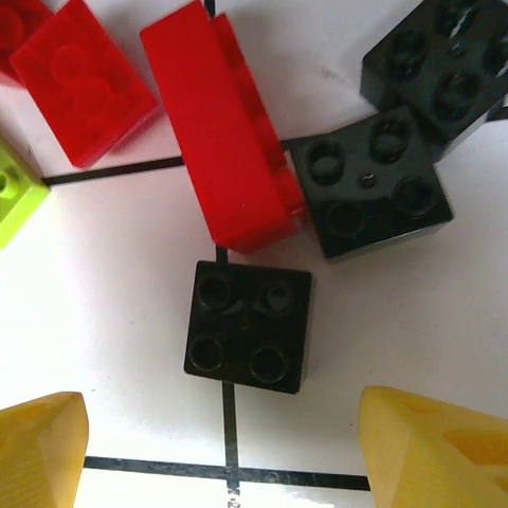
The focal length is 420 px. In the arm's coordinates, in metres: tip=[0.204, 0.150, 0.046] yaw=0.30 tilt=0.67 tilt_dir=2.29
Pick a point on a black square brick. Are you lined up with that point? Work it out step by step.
Black square brick: at (249, 326)
Where the gripper would land if lowered straight down: (256, 387)
Error right in the picture ≈ 0.004 m
Error up in the picture ≈ 0.019 m
Picture right, in the arm's axes = (cos(yaw), sin(yaw)) = (cos(0.30), sin(0.30)) = (0.955, 0.296)
Picture up, in the arm's axes = (-sin(yaw), cos(yaw)) = (-0.296, 0.955)
Move = error right × picture right + error up × picture up = 0.004 × (0.955, 0.296) + 0.019 × (-0.296, 0.955) = (-0.002, 0.019) m
Goal = tip + move = (0.204, 0.150) + (-0.002, 0.019) = (0.202, 0.169) m
Distance to move = √((-0.002)² + 0.019²) = 0.019 m
Lined up (within 0.02 m)? 0.019 < 0.02, so yes
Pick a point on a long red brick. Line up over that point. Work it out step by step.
Long red brick: at (220, 138)
Where the gripper would land if lowered straight down: (256, 387)
Error right in the picture ≈ 0.001 m
Error up in the picture ≈ 0.065 m
Picture right, in the arm's axes = (cos(yaw), sin(yaw)) = (cos(0.30), sin(0.30)) = (0.955, 0.296)
Picture up, in the arm's axes = (-sin(yaw), cos(yaw)) = (-0.296, 0.955)
Move = error right × picture right + error up × picture up = 0.001 × (0.955, 0.296) + 0.065 × (-0.296, 0.955) = (-0.018, 0.062) m
Goal = tip + move = (0.204, 0.150) + (-0.018, 0.062) = (0.186, 0.212) m
Distance to move = √((-0.018)² + 0.062²) = 0.065 m
Already lined up (within 0.02 m)? 0.065 ≥ 0.02, so no
